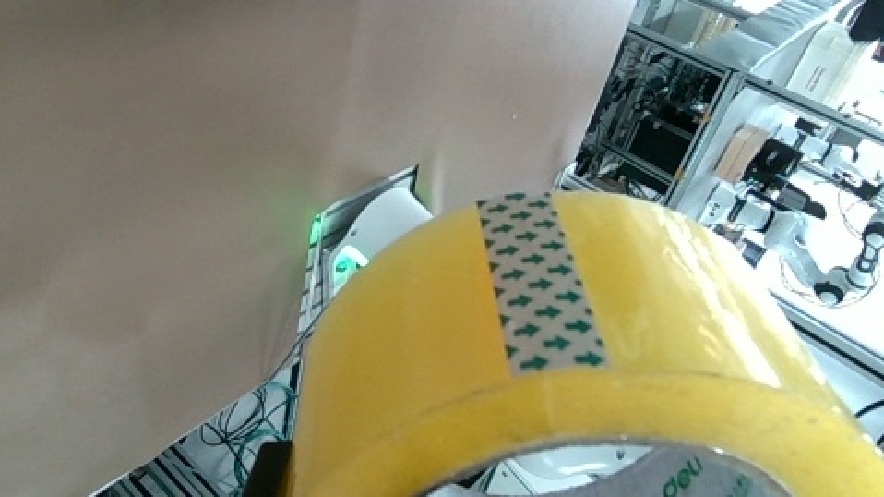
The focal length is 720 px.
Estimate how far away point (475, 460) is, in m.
0.11
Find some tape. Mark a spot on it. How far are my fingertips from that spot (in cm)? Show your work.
Where the fingertips would meet: pixel (339, 481), depth ≈ 16.4 cm
Tape: pixel (528, 324), depth ≈ 10.8 cm
Forward = object depth − fingertip depth = 10.8 − 16.4 = -5.6 cm
Right of the fingertips ≈ 3.2 cm
Down from the fingertips ≈ -4.5 cm
Total distance = √(forward² + right² + down²) = √((-5.6)² + 3.2² + (-4.5)²) = 7.9 cm
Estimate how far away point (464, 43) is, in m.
0.95
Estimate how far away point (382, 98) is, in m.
0.86
